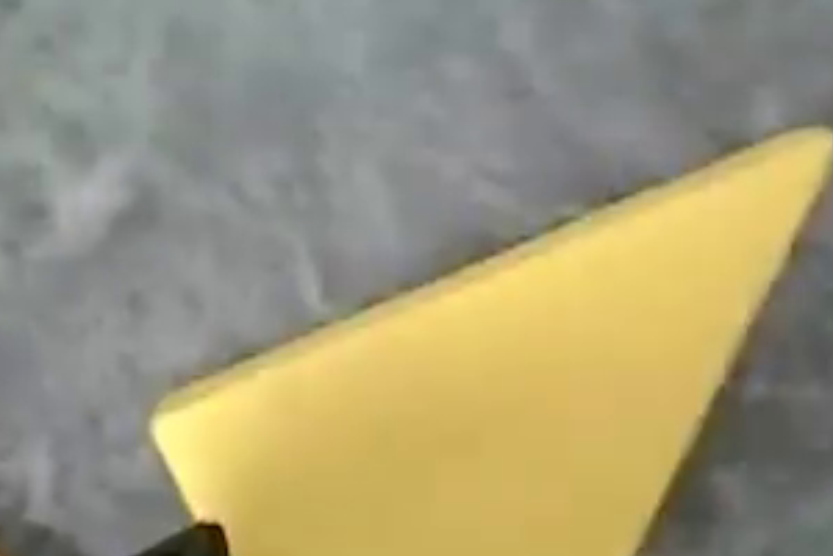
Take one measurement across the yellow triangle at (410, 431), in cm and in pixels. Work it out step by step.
Physical size ~ 4.4 cm
Endpoints: (258, 354), (637, 546)
Apparent size = sqrt((637 - 258)**2 + (546 - 354)**2) = 425 px
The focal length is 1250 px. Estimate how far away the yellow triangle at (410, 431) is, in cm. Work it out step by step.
Depth = focal length * physical size / apparent size = 1250 * 4.4 / 425 = 12.9 cm
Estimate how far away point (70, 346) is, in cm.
12.9
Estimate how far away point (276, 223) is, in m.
0.126
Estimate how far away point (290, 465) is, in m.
0.127
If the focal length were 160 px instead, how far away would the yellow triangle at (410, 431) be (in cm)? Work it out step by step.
Depth = focal length * physical size / apparent size = 160 * 4.4 / 425 = 1.7 cm
